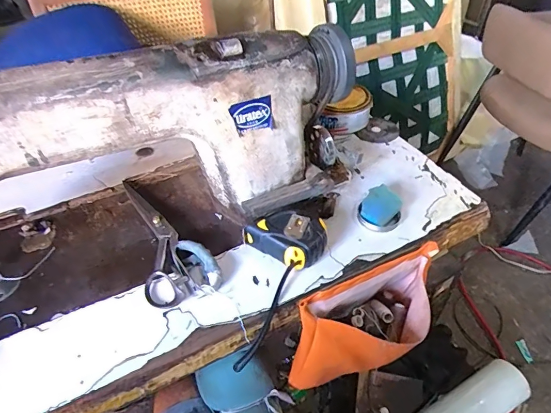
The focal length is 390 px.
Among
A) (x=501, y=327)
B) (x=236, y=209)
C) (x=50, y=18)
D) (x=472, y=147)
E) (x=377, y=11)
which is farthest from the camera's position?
(x=472, y=147)

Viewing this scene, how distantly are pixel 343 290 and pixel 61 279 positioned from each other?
33.0 cm

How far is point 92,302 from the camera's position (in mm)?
421

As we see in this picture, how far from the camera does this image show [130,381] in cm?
37.1

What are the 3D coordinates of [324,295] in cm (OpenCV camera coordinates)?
(5.6, 10.2, 44.3)

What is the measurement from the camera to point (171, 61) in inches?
14.56

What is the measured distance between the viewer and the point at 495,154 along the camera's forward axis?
1.883 metres

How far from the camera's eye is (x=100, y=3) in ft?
3.521

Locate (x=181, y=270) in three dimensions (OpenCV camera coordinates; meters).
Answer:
(-0.111, 0.075, 0.456)

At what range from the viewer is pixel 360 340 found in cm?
46.1

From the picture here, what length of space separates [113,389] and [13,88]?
281 millimetres

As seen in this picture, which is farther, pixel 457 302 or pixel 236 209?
pixel 457 302

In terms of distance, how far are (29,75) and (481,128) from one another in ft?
6.529

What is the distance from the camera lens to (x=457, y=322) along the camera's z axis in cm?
122.5

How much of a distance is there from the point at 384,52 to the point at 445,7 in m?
0.379

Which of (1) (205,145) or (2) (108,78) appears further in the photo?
(1) (205,145)

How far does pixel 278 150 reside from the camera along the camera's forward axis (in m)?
0.466

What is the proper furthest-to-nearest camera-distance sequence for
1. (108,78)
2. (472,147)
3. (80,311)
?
(472,147) > (80,311) > (108,78)

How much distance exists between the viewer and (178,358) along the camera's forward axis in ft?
1.263

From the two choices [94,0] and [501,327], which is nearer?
[94,0]

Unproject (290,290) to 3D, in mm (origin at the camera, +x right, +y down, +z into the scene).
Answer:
(17, 94, 432)

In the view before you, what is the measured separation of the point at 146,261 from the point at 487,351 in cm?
112.4

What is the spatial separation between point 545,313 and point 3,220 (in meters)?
1.495
